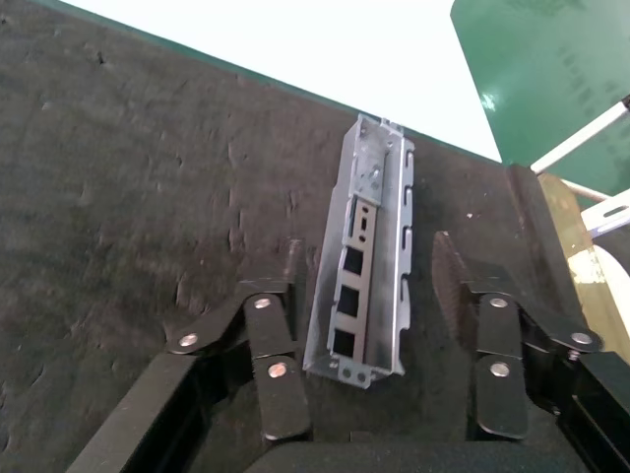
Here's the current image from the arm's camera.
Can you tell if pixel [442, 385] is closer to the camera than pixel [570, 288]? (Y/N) Y
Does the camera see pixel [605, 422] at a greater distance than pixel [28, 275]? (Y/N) N
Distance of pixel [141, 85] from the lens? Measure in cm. approx. 19.0 cm
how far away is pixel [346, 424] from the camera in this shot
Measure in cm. approx. 16.0 cm
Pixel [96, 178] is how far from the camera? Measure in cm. approx. 16.1 cm
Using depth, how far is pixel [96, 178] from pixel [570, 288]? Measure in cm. approx. 26.5 cm
